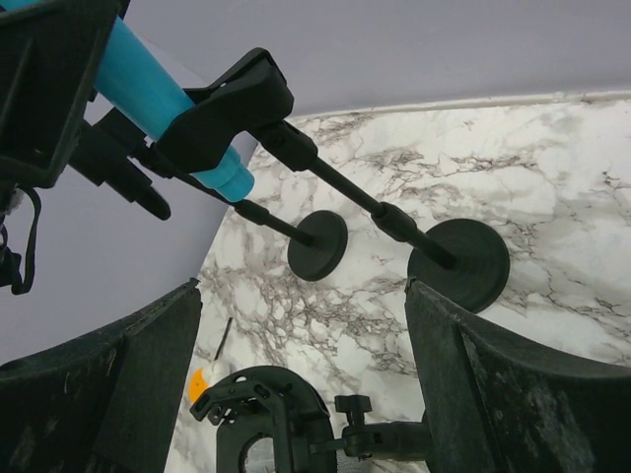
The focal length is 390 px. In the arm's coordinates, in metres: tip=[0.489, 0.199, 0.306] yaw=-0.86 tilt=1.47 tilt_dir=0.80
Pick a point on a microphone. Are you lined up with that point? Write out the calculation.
Microphone: pixel (148, 84)
Going straight down, the gripper lands at: (528, 392)
Offset right in the image ≈ -0.048 m
Offset up in the image ≈ 0.106 m
Image right, in the arm's axes = (cos(yaw), sin(yaw)) = (cos(-0.86), sin(-0.86)) = (0.652, -0.758)
Image up, in the arm's axes = (-sin(yaw), cos(yaw)) = (0.758, 0.652)
Move = offset right × image right + offset up × image up = -0.048 × (0.652, -0.758) + 0.106 × (0.758, 0.652) = (0.049, 0.105) m
Target = tip + move = (0.489, 0.199) + (0.049, 0.105) = (0.538, 0.304) m
Distance to move = √(0.049² + 0.105²) = 0.116 m
Lined up (within 0.02 m)? 0.116 ≥ 0.02, so no
